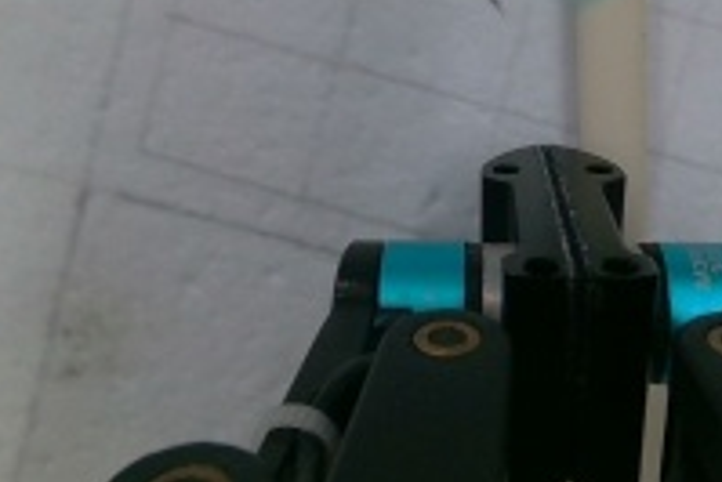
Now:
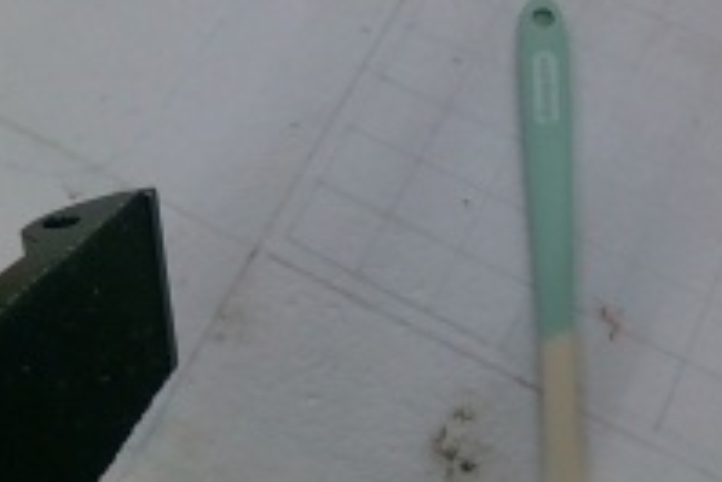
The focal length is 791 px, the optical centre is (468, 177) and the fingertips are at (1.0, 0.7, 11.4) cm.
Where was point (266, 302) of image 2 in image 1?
[139, 287]
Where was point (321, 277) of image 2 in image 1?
[232, 217]
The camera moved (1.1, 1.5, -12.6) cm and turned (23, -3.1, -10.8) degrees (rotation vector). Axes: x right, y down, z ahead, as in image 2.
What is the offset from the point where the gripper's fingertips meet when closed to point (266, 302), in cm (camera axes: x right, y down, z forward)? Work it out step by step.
Match in image 1: (139, 287)
Lens distortion: small
With the camera's turn undone = (139, 287) rotated by (-23, 3.1, 10.8) degrees = (100, 569)
Shift in y = 569 - 302 = 267 px
Pixels from centre = 569 - 177 = 392 px
Depth = (focal length * move down - pixels from centre * move ahead) / shift = (791 * 1.5 - 392 * (-12.6)) / 267 = (1186.5 - (-4939.2)) / 267 = 6125.7 / 267 = 22.9 cm
Right of the camera = (x - centre x) * depth / focal length = (266 - 468) * 22.9 / 791 = -5.8 cm
Down from the camera = (y - centre y) * depth / focal length = (302 - 177) * 22.9 / 791 = 3.6 cm
Offset = (right, down, depth) - fingertips = (-5.8, 3.6, 22.9) - (1.0, 0.7, 11.4) = (-6.8, 2.9, 11.5) cm
Would the fingertips close on that exact spot? no
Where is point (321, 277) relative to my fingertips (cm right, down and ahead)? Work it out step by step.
Match in image 1: (232, 217)
Lens distortion: small
With the camera's turn undone = (232, 217) rotated by (-23, 3.1, 10.8) degrees = (223, 508)
Shift in y = 508 - 277 = 231 px
Pixels from centre = 508 - 177 = 331 px
Depth = (focal length * move down - pixels from centre * move ahead) / shift = (791 * 1.5 - 331 * (-12.6)) / 231 = (1186.5 - (-4170.6)) / 231 = 5357.1 / 231 = 23.2 cm
Right of the camera = (x - centre x) * depth / focal length = (321 - 468) * 23.2 / 791 = -4.3 cm
Down from the camera = (y - centre y) * depth / focal length = (277 - 177) * 23.2 / 791 = 2.9 cm
Offset = (right, down, depth) - fingertips = (-4.3, 2.9, 23.2) - (1.0, 0.7, 11.4) = (-5.3, 2.2, 11.8) cm
Would the fingertips close on that exact spot? no
